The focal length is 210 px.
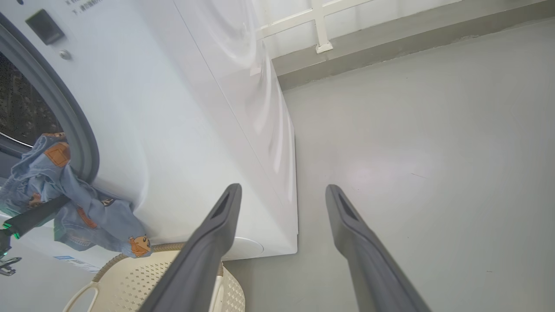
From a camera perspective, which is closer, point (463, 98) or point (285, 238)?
point (285, 238)

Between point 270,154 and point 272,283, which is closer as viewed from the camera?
point 270,154

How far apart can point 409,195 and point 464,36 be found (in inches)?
32.82

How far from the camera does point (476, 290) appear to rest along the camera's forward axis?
318mm

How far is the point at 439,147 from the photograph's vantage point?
0.524 m

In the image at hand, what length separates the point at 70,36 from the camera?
17.1 centimetres

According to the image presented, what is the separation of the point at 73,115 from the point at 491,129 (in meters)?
0.813

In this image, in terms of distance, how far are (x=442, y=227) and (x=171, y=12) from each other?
0.527 metres

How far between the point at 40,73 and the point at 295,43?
42.66 inches

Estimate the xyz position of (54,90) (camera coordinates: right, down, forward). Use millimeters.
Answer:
(-225, -84, 208)

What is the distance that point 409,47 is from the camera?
0.856m

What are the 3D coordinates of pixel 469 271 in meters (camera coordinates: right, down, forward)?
(0.327, 0.167, 0.339)

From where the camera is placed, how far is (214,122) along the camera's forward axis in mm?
215

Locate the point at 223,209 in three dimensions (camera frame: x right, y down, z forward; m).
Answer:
(-0.022, 0.016, 0.092)

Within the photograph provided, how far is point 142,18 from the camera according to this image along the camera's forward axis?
5.88 inches

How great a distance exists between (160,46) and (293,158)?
0.476 m

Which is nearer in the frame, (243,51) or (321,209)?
(243,51)

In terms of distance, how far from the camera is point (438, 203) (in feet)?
1.421

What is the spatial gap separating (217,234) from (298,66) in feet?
3.425

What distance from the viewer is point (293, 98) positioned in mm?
936

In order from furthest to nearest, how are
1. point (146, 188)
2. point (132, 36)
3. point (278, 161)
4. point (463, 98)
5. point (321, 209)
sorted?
point (463, 98) → point (321, 209) → point (278, 161) → point (146, 188) → point (132, 36)

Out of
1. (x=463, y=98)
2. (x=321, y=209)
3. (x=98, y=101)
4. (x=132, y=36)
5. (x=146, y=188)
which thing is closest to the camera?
(x=132, y=36)

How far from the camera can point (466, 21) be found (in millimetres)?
772
